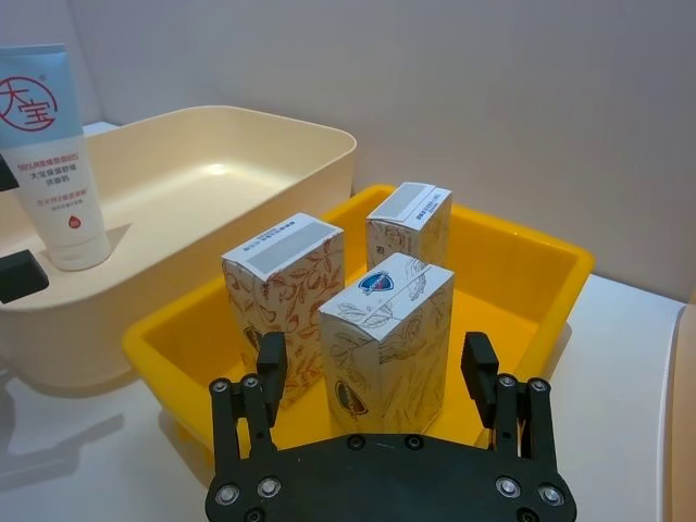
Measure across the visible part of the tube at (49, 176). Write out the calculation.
Real size ≈ 17.5 cm
Opposite edges: (20, 47), (71, 269)
Size in pixels = √((71 - 20)² + (269 - 47)²) = 228 px
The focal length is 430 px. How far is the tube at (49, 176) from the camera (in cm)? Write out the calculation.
Distance from the camera = focal length × real size / size in pixels = 430 × 17.5 / 228 = 33.0 cm
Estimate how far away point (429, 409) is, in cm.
23.7
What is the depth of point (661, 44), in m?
0.287
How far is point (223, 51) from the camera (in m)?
0.507
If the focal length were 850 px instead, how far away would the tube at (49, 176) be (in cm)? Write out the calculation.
Distance from the camera = focal length × real size / size in pixels = 850 × 17.5 / 228 = 65.2 cm
